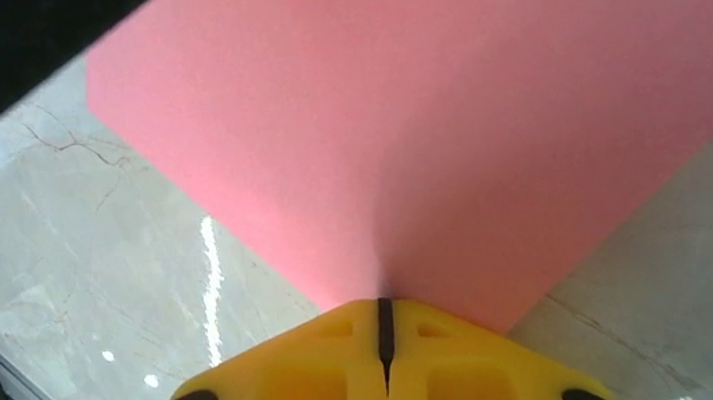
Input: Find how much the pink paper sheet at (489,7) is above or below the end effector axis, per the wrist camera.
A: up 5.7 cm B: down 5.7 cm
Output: A
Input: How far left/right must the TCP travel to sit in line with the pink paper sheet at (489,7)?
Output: Right 1.1 cm
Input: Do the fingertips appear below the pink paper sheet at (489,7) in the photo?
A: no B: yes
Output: B
